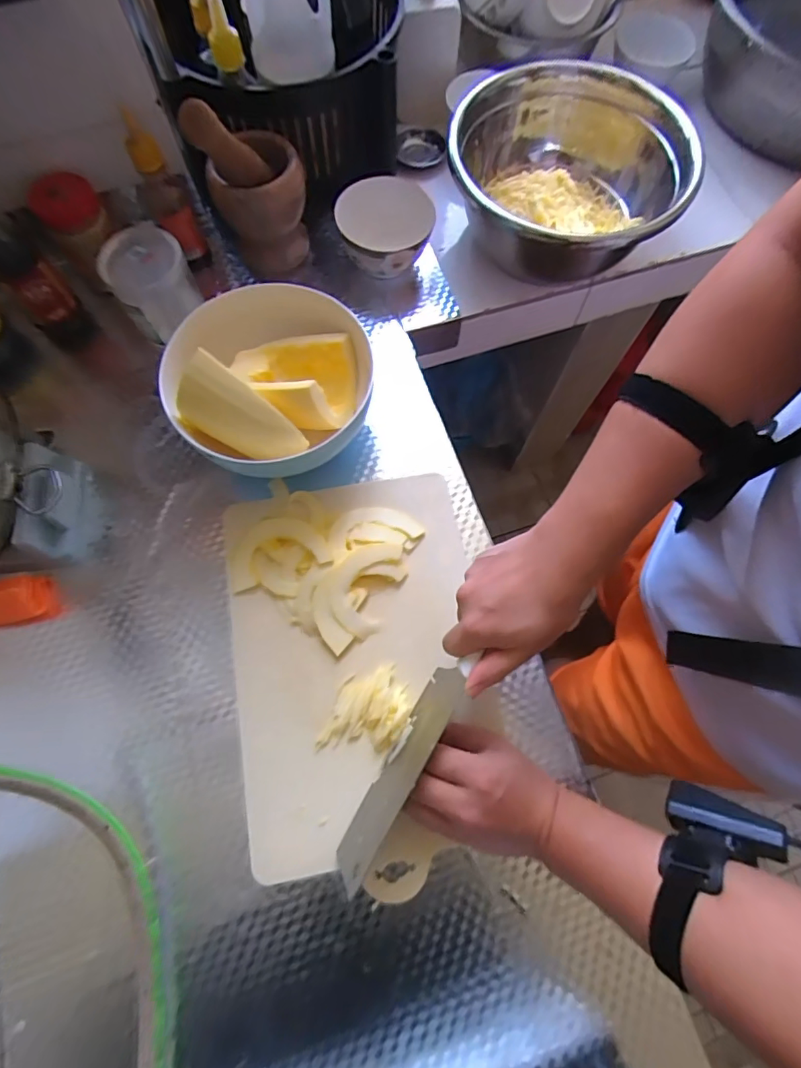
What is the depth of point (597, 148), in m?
0.502
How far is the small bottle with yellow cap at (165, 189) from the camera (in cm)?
55.2
